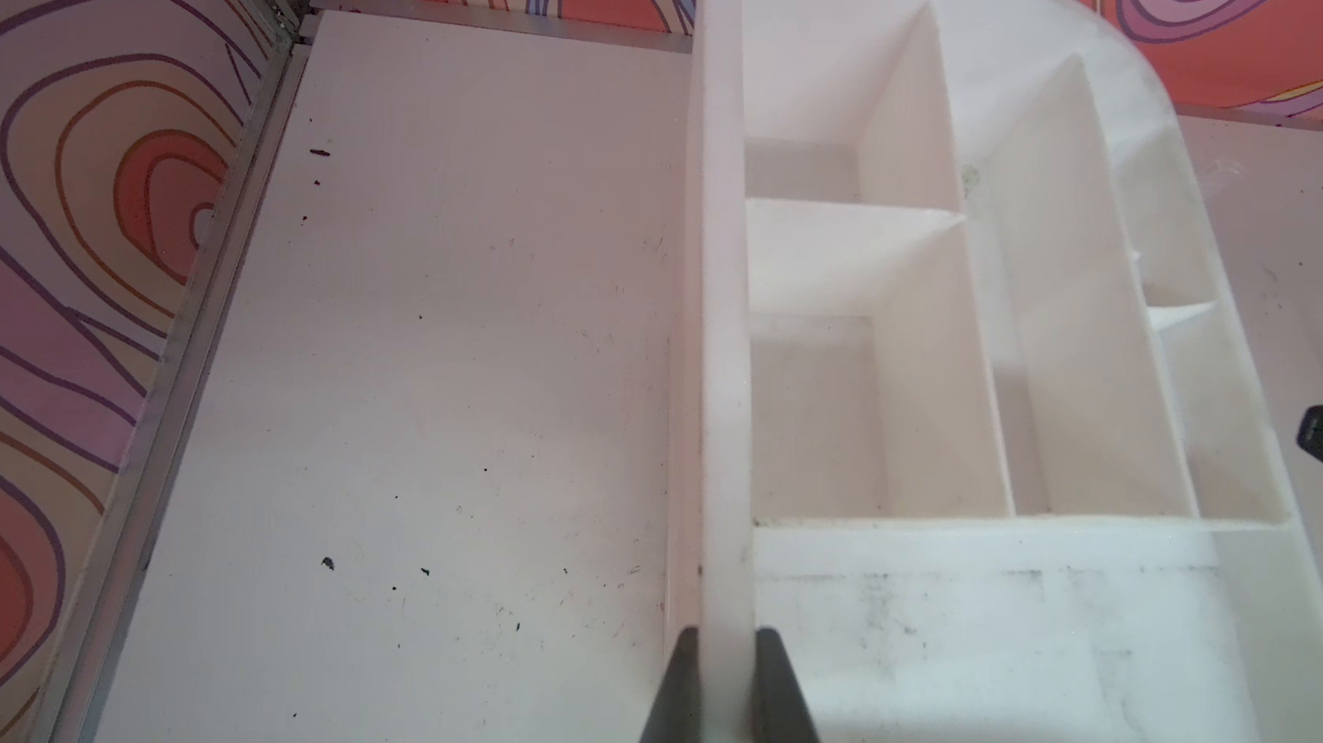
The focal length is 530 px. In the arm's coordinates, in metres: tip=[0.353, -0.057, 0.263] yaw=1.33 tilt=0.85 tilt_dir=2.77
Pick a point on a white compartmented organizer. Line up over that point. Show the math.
White compartmented organizer: pixel (989, 635)
Spot straight below the gripper: (725, 661)
Offset right in the picture ≈ 0.076 m
Offset up in the picture ≈ -0.001 m
Picture right, in the arm's axes = (cos(yaw), sin(yaw)) = (cos(1.33), sin(1.33)) = (0.238, 0.971)
Picture up, in the arm's axes = (-sin(yaw), cos(yaw)) = (-0.971, 0.238)
Move = offset right * picture right + offset up * picture up = 0.076 * (0.238, 0.971) + (-0.001) * (-0.971, 0.238) = (0.019, 0.074) m
Target = tip + move = (0.353, -0.057) + (0.019, 0.074) = (0.372, 0.017) m
Length of the move = sqrt(0.019^2 + 0.074^2) = 0.076 m
Lined up already (within 0.02 m)? 0.076 >= 0.02, so no
